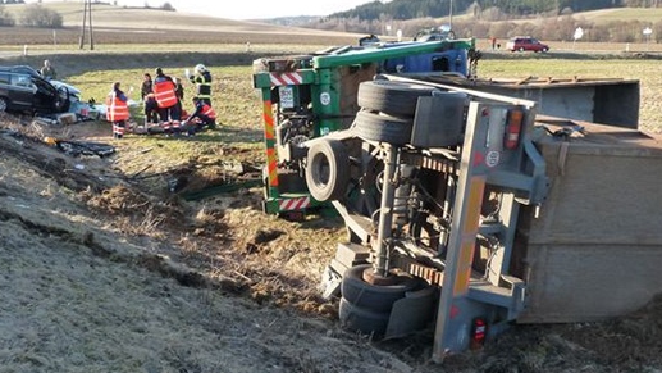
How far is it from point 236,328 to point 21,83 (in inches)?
613

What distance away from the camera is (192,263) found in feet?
20.5

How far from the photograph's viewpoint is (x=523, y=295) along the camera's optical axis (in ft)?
15.5

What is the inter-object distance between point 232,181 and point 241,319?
16.5 feet

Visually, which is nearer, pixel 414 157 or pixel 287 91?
pixel 414 157

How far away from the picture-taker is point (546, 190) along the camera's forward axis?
455cm

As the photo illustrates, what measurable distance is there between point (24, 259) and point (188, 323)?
4.04 feet

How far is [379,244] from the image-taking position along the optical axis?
5053 mm

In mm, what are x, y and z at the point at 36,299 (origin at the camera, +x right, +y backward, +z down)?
(-1674, -4076, 640)

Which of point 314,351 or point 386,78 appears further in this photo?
point 386,78

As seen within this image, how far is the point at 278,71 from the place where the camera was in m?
7.82

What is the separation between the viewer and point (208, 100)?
15.3 meters

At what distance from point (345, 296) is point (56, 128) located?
43.7 feet

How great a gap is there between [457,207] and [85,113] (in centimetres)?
1515

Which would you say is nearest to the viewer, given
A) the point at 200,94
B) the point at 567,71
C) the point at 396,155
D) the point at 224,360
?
the point at 224,360

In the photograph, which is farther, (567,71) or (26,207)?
(567,71)

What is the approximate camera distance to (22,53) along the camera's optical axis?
34.2 meters

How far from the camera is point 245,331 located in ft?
15.5

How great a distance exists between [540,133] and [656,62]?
42.6 m

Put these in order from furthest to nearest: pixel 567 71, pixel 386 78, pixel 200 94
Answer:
1. pixel 567 71
2. pixel 200 94
3. pixel 386 78

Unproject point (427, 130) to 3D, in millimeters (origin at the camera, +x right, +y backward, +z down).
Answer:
(619, -4605, -363)

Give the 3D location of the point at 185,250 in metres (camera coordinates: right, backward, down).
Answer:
(-1.37, -6.71, 0.60)

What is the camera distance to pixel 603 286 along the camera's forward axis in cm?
498
